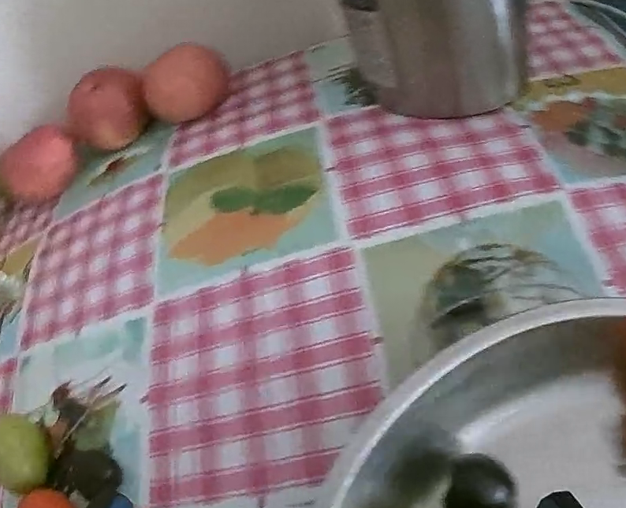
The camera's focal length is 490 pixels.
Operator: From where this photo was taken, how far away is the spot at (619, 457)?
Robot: It's about 6.0 in away.
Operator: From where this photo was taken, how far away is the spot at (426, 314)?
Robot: It's about 8.6 in away.
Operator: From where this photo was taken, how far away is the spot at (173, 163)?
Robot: It's about 14.0 in away.
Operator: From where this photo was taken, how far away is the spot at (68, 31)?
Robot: It's about 14.6 in away.
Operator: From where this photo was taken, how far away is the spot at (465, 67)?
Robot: It's about 10.8 in away.
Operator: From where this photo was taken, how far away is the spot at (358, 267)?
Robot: It's about 9.7 in away.
